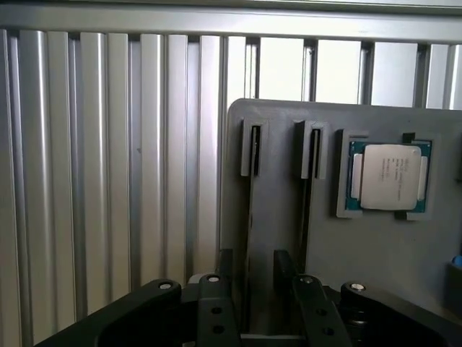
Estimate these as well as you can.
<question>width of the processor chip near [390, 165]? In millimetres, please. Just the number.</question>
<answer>37</answer>
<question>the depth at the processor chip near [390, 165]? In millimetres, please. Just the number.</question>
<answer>179</answer>
